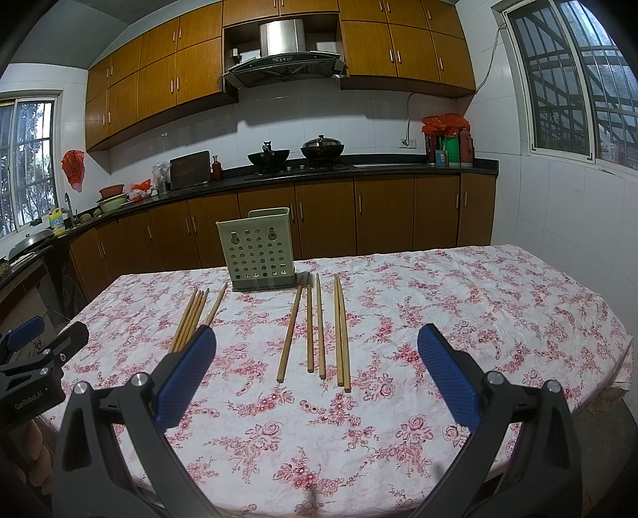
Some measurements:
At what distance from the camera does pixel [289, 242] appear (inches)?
17.4 in

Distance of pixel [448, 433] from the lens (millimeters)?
172 mm

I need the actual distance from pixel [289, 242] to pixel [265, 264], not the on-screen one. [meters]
0.064 m

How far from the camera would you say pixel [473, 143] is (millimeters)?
1685 mm

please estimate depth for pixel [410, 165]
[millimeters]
1696 mm

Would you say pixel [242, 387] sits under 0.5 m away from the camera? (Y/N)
Y

